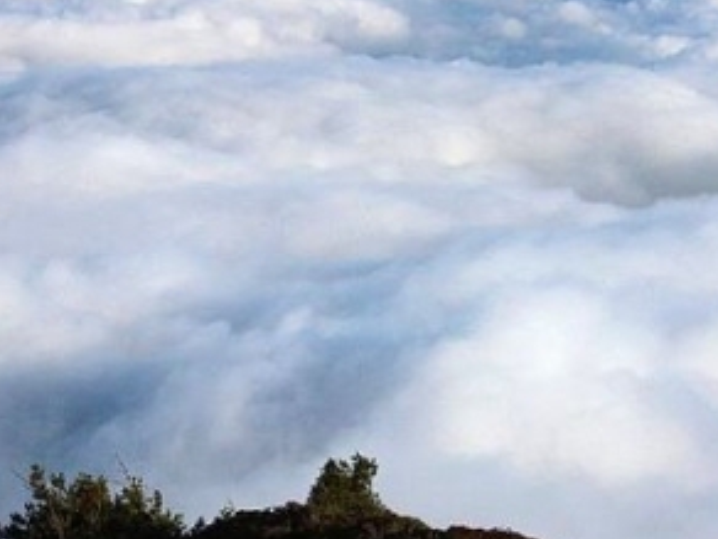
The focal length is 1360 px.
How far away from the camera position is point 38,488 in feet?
109

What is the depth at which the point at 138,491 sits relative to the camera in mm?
34616

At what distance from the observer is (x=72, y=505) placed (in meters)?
33.3

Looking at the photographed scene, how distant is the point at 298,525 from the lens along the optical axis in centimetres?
2980

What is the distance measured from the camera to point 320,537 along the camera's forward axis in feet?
93.0

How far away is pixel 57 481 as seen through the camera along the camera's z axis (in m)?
34.1

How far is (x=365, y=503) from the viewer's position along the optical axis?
36.1 metres

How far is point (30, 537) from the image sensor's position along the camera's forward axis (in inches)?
1295

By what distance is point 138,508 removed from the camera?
33898 mm
